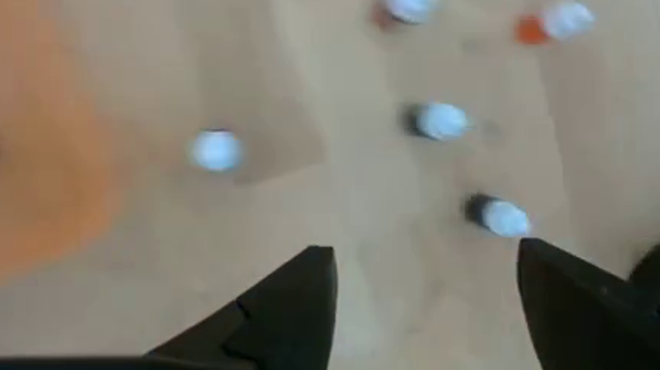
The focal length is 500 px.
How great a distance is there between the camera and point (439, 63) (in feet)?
0.864

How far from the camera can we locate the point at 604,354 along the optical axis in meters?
0.069

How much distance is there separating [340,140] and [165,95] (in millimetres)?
87

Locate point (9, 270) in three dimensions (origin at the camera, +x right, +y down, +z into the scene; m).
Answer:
(-0.141, 0.038, 0.234)

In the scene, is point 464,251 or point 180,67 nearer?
point 180,67

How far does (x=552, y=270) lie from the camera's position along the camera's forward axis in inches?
3.33

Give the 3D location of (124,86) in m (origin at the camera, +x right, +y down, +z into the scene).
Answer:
(-0.092, -0.045, 0.232)

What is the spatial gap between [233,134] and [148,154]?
1.56 inches

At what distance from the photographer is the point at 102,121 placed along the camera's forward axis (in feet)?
0.763

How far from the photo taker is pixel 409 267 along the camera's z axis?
0.276 metres

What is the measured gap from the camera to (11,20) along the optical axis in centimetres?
22.0

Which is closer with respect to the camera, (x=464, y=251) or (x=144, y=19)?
(x=144, y=19)

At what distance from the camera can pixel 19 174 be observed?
229mm

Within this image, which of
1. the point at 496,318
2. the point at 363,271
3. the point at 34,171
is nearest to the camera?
the point at 34,171

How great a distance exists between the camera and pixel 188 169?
243 millimetres

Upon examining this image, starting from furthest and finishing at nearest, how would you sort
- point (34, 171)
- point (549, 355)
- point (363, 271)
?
1. point (363, 271)
2. point (34, 171)
3. point (549, 355)

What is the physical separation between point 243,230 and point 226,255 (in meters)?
0.015

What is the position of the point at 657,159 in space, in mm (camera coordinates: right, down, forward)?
(219, -17, 304)

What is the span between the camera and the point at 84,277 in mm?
241

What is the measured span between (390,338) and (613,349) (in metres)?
0.222

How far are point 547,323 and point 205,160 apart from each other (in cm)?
18.3

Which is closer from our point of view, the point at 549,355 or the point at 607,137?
the point at 549,355
